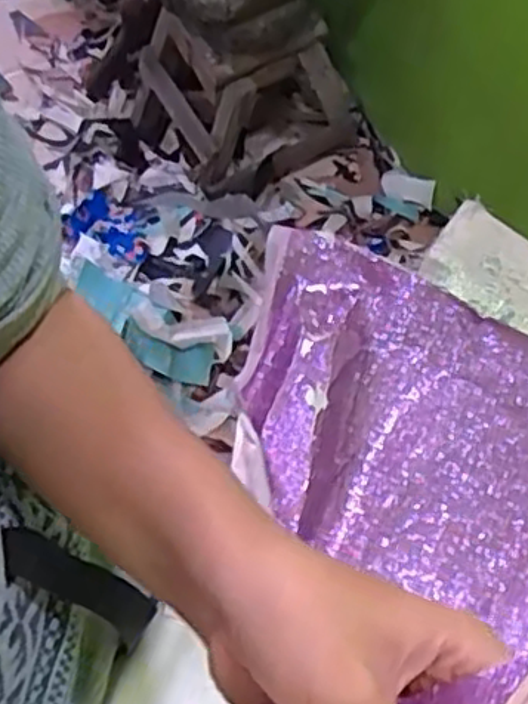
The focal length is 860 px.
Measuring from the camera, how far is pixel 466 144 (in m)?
1.66

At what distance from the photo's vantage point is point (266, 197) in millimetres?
1497

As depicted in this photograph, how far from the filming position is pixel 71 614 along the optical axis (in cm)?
44.6

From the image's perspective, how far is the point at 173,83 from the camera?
1.39 metres

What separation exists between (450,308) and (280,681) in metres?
0.37

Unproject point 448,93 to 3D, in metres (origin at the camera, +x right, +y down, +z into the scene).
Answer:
(0.347, -0.483, 1.587)

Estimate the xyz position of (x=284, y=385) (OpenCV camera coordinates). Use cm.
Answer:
(1.4, 2.1, 55.6)

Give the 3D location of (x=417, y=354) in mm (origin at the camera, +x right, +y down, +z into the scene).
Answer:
(104, 1, 575)

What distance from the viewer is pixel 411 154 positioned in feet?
5.72

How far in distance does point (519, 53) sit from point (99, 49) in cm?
78.3

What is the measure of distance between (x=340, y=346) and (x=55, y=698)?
0.886ft

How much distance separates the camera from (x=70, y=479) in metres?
0.33

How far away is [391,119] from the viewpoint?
1733mm

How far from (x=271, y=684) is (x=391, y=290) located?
0.36 metres

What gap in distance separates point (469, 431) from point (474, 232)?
0.504 feet

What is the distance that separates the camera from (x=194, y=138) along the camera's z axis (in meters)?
1.41

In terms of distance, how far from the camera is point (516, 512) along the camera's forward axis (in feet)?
1.82
